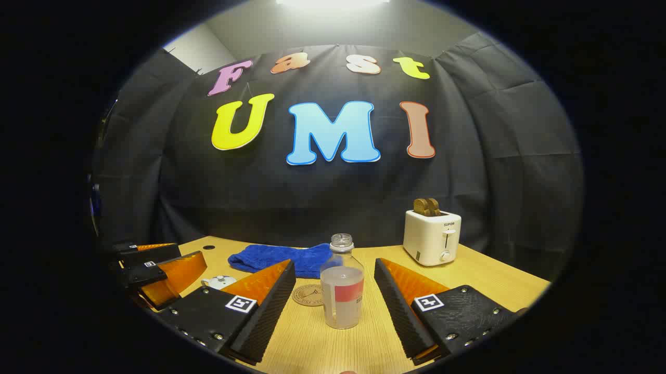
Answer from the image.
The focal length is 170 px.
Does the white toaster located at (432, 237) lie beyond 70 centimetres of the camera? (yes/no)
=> No
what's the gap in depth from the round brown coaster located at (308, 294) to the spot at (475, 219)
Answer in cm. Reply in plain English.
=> Approximately 26.8 centimetres.
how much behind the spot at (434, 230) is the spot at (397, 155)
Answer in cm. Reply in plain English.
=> 24.4 centimetres more distance.
